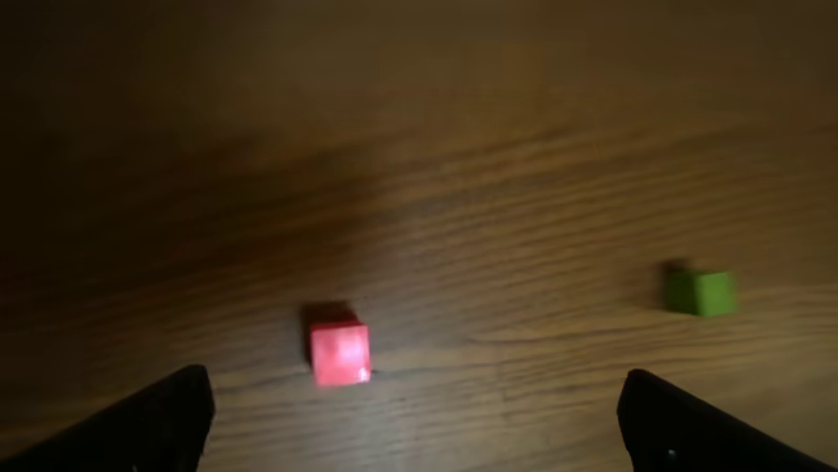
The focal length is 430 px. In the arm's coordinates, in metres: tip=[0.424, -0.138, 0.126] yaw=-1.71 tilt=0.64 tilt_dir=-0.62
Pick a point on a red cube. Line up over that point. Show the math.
Red cube: at (338, 338)
Spot straight below the gripper: (348, 332)
Gap right in the picture ~ -0.004 m
Gap up in the picture ~ -0.003 m
Picture right, in the arm's axes = (cos(yaw), sin(yaw)) = (cos(-1.71), sin(-1.71)) = (-0.139, -0.990)
Picture up, in the arm's axes = (-sin(yaw), cos(yaw)) = (0.990, -0.139)
Move = gap right * picture right + gap up * picture up = -0.004 * (-0.139, -0.990) + (-0.003) * (0.990, -0.139) = (-0.002, 0.004) m
Target = tip + move = (0.424, -0.138) + (-0.002, 0.004) = (0.422, -0.134) m
Length of the move = sqrt((-0.002)**2 + 0.004**2) = 0.004 m
Lined up already (within 0.02 m)? 0.004 < 0.02, so yes
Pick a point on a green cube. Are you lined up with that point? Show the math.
Green cube: at (699, 290)
Spot straight below the gripper: (348, 332)
Gap right in the picture ~ 0.219 m
Gap up in the picture ~ 0.022 m
Picture right, in the arm's axes = (cos(yaw), sin(yaw)) = (cos(-1.71), sin(-1.71)) = (-0.139, -0.990)
Picture up, in the arm's axes = (-sin(yaw), cos(yaw)) = (0.990, -0.139)
Move = gap right * picture right + gap up * picture up = 0.219 * (-0.139, -0.990) + 0.022 * (0.990, -0.139) = (-0.009, -0.220) m
Target = tip + move = (0.424, -0.138) + (-0.009, -0.220) = (0.415, -0.358) m
Length of the move = sqrt((-0.009)**2 + (-0.220)**2) = 0.220 m
Lined up (within 0.02 m)? 0.220 >= 0.02, so no
